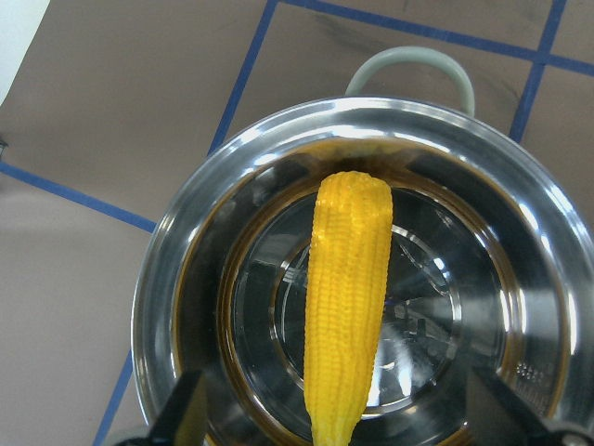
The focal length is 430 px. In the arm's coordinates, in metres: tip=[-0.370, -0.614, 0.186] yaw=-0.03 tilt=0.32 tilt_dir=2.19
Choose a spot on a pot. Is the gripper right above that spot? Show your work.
Pot: pixel (492, 273)
Going straight down, the gripper lands at: (353, 345)
Error right in the image ≈ 0.085 m
Error up in the image ≈ 0.042 m
Image right, in the arm's axes = (cos(yaw), sin(yaw)) = (cos(-0.03), sin(-0.03)) = (1.000, -0.030)
Image up, in the arm's axes = (-sin(yaw), cos(yaw)) = (0.030, 1.000)
Move = error right * image right + error up * image up = 0.085 * (1.000, -0.030) + 0.042 * (0.030, 1.000) = (0.086, 0.039) m
Goal = tip + move = (-0.370, -0.614) + (0.086, 0.039) = (-0.284, -0.575) m
Distance to move = sqrt(0.086^2 + 0.039^2) = 0.094 m
Lined up (within 0.02 m)? 0.094 >= 0.02, so no
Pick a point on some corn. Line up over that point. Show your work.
Corn: pixel (349, 251)
Going straight down, the gripper lands at: (353, 345)
Error right in the image ≈ -0.001 m
Error up in the image ≈ 0.055 m
Image right, in the arm's axes = (cos(yaw), sin(yaw)) = (cos(-0.03), sin(-0.03)) = (1.000, -0.030)
Image up, in the arm's axes = (-sin(yaw), cos(yaw)) = (0.030, 1.000)
Move = error right * image right + error up * image up = -0.001 * (1.000, -0.030) + 0.055 * (0.030, 1.000) = (0.001, 0.055) m
Goal = tip + move = (-0.370, -0.614) + (0.001, 0.055) = (-0.369, -0.559) m
Distance to move = sqrt(0.001^2 + 0.055^2) = 0.055 m
Lined up already (within 0.02 m)? 0.055 >= 0.02, so no
